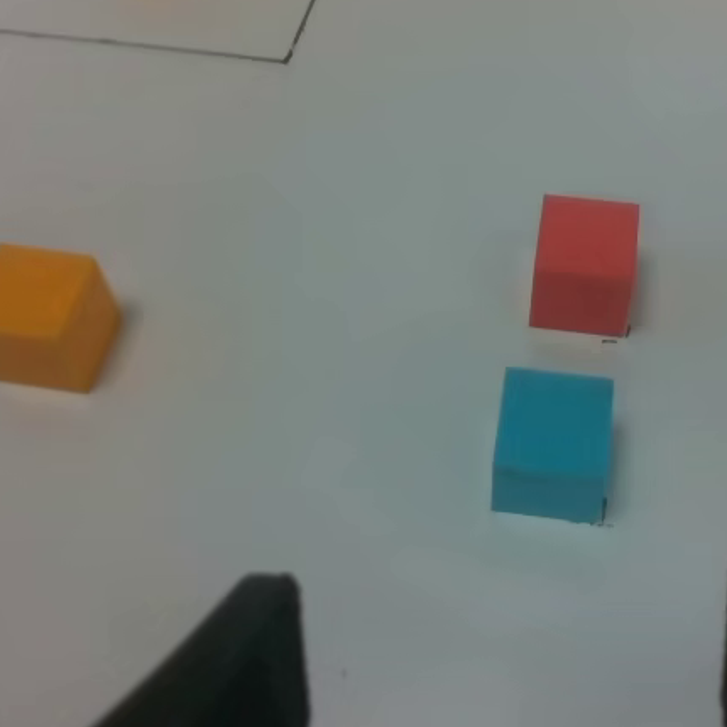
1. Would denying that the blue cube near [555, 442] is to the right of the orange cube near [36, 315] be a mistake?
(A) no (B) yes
(B)
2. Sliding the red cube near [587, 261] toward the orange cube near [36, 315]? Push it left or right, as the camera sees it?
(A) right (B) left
(B)
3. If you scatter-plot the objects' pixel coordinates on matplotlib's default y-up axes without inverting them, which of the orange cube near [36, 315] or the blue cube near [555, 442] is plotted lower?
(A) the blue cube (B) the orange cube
(B)
